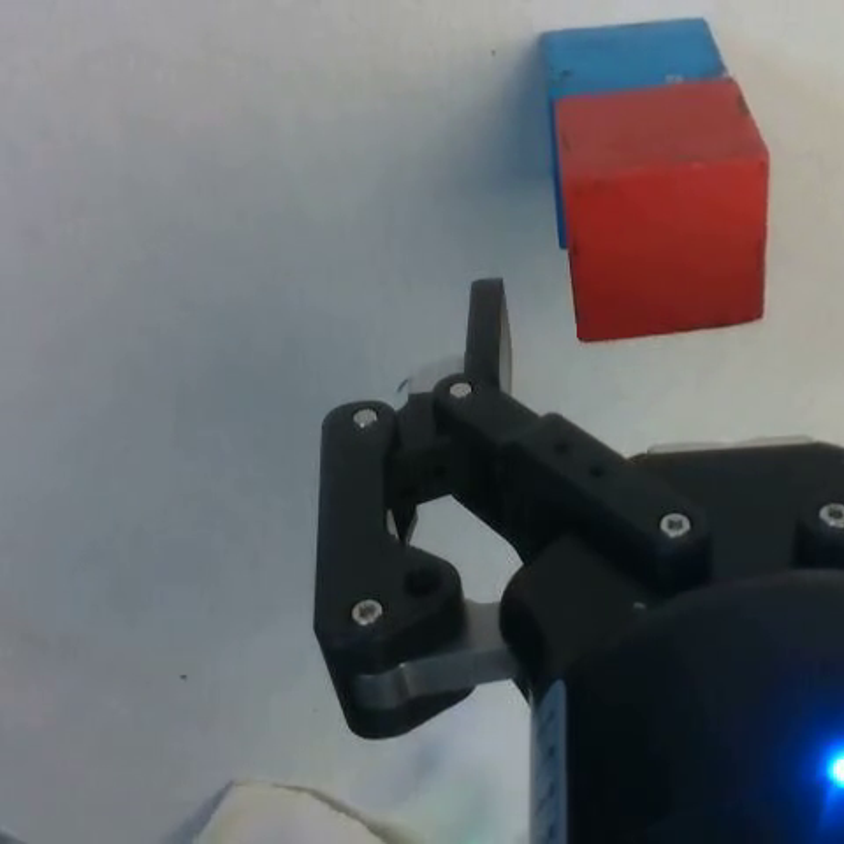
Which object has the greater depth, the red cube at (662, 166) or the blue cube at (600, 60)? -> Looks like the blue cube.
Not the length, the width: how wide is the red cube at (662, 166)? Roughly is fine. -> About 5cm.
